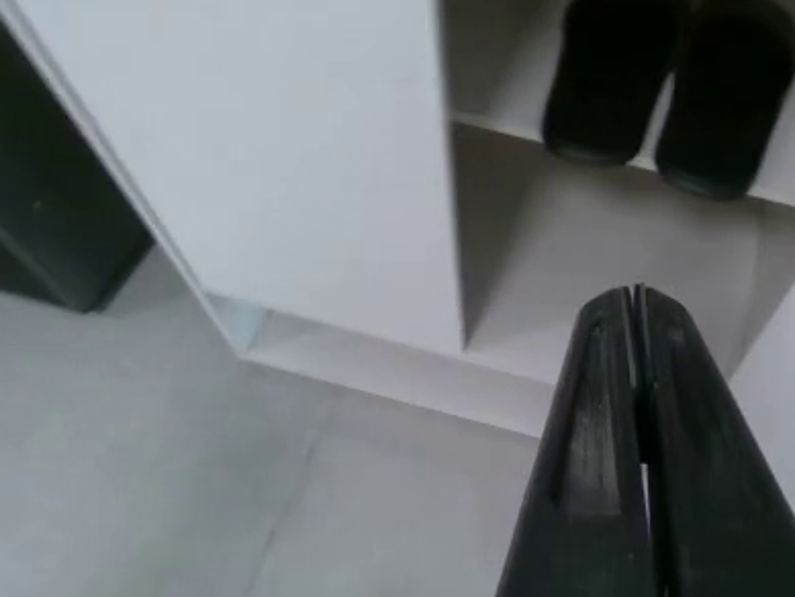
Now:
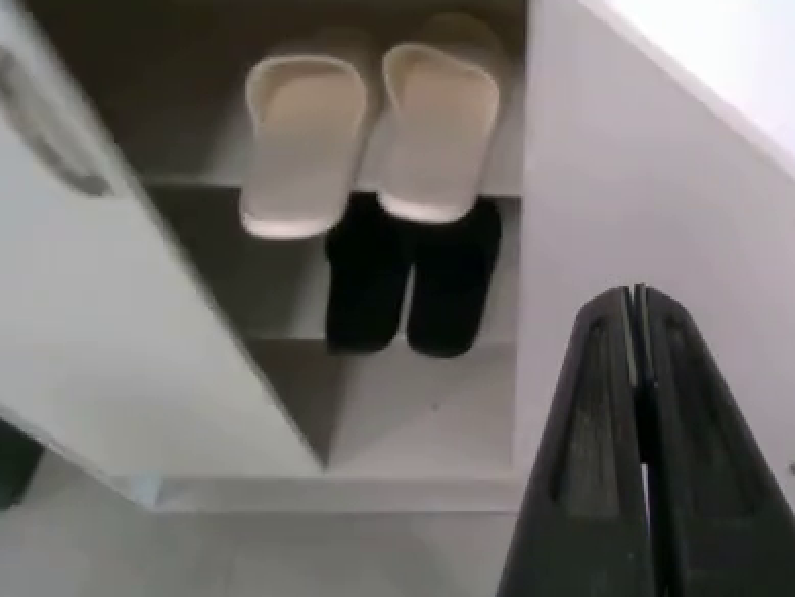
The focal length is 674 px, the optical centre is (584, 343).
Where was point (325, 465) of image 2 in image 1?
[469, 338]
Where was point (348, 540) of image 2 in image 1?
[471, 440]
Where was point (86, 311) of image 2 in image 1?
out of view
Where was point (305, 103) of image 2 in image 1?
out of view
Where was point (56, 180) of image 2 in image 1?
out of view
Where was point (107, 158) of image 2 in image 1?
out of view
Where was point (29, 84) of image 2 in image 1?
out of view
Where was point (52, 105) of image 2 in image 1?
out of view
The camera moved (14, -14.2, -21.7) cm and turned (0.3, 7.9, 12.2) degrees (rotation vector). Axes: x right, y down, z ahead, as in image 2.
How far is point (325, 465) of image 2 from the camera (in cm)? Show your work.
In image 1: (469, 338)
Lens distortion: small
With the camera's turn undone = (469, 338) rotated by (-0.3, -7.9, -12.2) degrees = (373, 377)
Disparity in y = 377 - 465 = -88 px
Pixels from centre = 377 - 343 = 34 px
Depth = (focal length * move down - pixels from centre * move ahead) / disparity = (674 * (-14.2) - 34 * (-21.7)) / (-88) = (-9570.8 - (-737.8)) / (-88) = -8833 / (-88) = 100.4 cm
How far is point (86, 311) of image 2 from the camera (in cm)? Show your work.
In image 1: out of view, so can't triangulate
Estimated depth: about 57.0 cm
